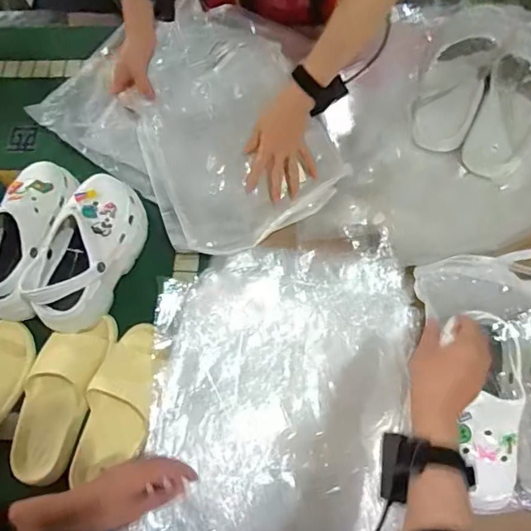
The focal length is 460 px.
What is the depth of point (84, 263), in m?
0.652
